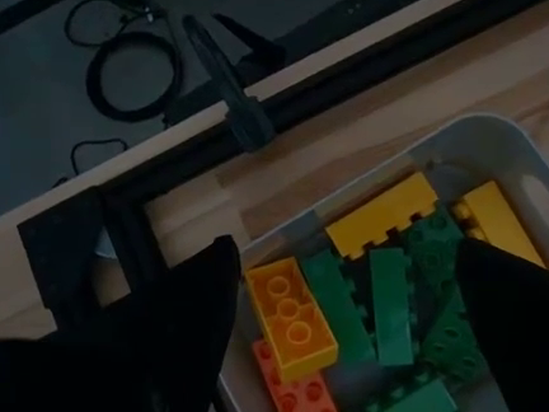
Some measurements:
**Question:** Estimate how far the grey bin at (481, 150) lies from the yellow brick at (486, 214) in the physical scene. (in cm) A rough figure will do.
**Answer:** approx. 3 cm

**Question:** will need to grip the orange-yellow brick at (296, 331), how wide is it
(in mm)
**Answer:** approx. 33 mm

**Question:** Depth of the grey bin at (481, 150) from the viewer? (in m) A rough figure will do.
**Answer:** approx. 0.22 m

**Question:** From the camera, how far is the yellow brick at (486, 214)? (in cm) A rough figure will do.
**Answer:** approx. 22 cm

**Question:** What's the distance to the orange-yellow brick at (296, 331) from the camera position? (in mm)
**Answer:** approx. 221 mm

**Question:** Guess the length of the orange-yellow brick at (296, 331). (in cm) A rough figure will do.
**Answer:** approx. 6 cm

